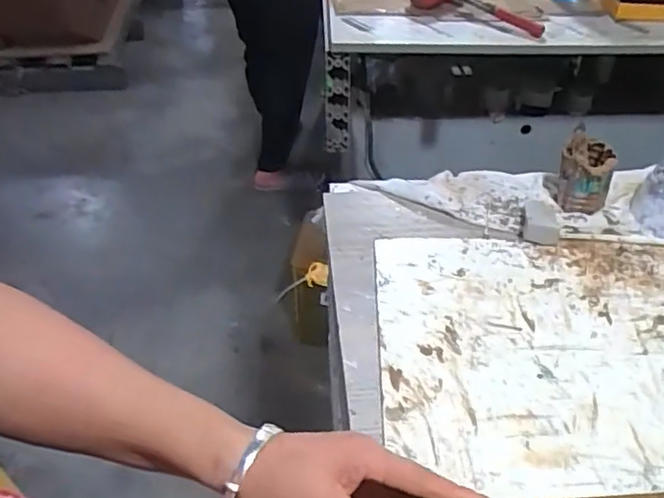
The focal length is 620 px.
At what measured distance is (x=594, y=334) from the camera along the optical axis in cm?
60.5

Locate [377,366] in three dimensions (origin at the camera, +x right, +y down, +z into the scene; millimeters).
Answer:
(44, 111, 581)

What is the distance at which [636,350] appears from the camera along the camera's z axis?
23.18 inches

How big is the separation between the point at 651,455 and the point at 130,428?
16.50 inches

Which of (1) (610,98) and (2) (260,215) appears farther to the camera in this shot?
(2) (260,215)

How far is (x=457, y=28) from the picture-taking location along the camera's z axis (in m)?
1.38

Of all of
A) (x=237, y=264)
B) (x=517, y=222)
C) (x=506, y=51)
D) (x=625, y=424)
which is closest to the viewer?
(x=625, y=424)

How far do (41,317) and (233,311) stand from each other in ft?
5.47

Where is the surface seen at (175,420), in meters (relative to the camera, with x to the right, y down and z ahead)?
(-0.092, 0.101, 0.369)

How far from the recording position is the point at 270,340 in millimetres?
1906

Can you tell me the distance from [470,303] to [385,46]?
0.83 m

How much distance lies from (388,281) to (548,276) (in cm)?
17.8

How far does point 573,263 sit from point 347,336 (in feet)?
0.91

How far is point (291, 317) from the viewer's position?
1.87 metres

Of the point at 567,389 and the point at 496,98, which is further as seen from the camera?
the point at 496,98

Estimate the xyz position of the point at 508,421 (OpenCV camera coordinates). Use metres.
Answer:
(0.154, 0.150, 0.527)

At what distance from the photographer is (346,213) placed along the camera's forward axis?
0.78 metres

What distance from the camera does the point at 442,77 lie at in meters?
1.81

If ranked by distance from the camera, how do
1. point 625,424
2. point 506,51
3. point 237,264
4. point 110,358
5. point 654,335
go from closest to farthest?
point 110,358
point 625,424
point 654,335
point 506,51
point 237,264

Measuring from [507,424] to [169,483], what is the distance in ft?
3.52

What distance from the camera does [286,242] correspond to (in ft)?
7.52

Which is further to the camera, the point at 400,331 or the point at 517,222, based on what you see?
the point at 517,222

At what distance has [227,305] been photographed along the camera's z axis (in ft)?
6.80
